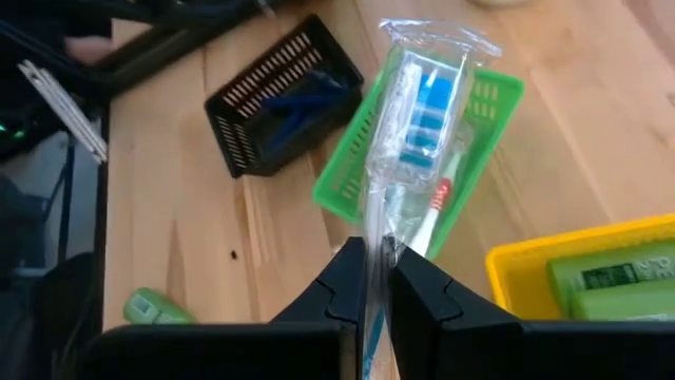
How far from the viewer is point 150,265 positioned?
425 mm

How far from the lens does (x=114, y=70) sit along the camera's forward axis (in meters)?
0.554

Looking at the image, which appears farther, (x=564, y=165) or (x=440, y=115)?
(x=564, y=165)

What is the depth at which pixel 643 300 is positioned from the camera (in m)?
0.196

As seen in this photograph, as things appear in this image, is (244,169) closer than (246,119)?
Yes

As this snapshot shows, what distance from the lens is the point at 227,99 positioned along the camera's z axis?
1.307ft

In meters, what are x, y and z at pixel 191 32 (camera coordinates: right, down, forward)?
(-0.231, -0.240, 0.514)

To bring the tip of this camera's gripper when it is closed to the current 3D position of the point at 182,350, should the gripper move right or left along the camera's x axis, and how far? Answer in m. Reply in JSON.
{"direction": "left", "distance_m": 0.027}

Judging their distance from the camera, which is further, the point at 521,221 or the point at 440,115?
the point at 521,221

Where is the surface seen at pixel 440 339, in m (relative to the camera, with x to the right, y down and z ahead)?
(0.016, 0.025, 0.057)

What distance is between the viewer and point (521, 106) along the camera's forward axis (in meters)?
0.310

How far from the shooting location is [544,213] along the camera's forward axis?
276 millimetres

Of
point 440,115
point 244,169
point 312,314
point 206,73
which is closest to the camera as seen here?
point 312,314

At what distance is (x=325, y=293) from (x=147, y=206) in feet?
1.554

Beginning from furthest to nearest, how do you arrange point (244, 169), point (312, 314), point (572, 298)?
point (244, 169) > point (572, 298) > point (312, 314)

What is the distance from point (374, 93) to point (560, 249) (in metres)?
0.190

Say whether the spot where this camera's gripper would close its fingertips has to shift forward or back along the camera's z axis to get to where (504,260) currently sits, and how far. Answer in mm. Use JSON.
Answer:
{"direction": "forward", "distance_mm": 126}

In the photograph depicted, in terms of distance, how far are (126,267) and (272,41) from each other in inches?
14.00

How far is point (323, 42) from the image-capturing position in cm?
38.3

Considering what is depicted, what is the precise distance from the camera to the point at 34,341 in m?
0.682

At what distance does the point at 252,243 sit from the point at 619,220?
332mm

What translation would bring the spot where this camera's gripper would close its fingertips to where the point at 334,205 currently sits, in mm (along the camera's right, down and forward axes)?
(-18, -7, 178)

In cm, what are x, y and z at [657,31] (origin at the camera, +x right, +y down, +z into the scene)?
(26.3, -13.4, 28.6)

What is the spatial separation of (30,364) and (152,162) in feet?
1.756

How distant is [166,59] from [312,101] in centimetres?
32.2

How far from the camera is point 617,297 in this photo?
0.664 feet

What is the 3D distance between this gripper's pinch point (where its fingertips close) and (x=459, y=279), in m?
0.204
